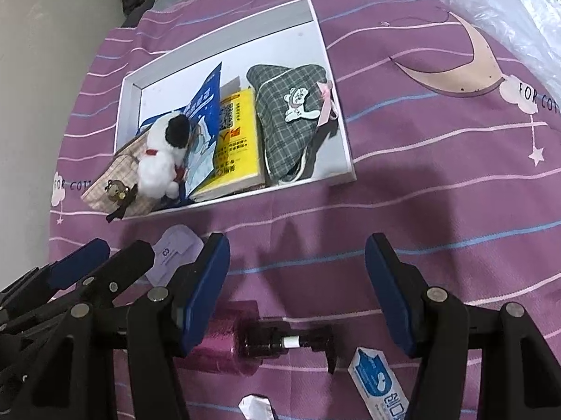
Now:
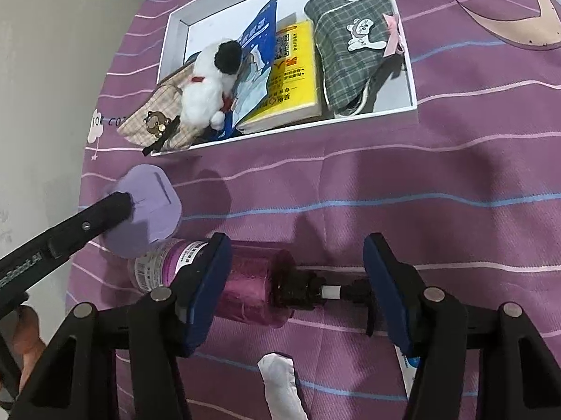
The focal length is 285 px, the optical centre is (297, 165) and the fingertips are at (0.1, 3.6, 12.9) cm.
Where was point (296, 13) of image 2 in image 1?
[240, 79]
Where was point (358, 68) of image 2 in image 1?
[295, 138]
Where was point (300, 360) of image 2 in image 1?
[275, 399]
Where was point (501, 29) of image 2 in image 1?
[433, 81]
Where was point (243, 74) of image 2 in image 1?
[193, 145]
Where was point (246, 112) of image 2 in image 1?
[196, 184]
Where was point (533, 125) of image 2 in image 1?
[466, 173]
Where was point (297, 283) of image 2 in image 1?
[261, 336]
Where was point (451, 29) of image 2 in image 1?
[385, 86]
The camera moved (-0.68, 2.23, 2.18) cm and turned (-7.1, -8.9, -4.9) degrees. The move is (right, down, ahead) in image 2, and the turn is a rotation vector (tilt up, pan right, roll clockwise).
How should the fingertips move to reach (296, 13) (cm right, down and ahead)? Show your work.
Match in image 1: (240, 79)
Lens distortion: too large to triangulate
Depth by eye ≈ 26.6 cm
Right of the camera ≈ 0.0 cm
Down from the camera ≈ -15.8 cm
Offset = (right, down, depth) - fingertips = (0.0, -15.8, 26.6) - (0.1, 3.6, 12.9) = (-0.1, -19.4, 13.7) cm
Between the fingers? no
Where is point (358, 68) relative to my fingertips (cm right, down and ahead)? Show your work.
Match in image 1: (295, 138)
Lens distortion: too large to triangulate
Depth by eye ≈ 18.2 cm
Right of the camera ≈ 4.2 cm
Down from the camera ≈ -6.6 cm
Offset = (right, down, depth) - fingertips = (4.2, -6.6, 18.2) - (0.1, 3.6, 12.9) = (4.1, -10.2, 5.3) cm
Between the fingers? no
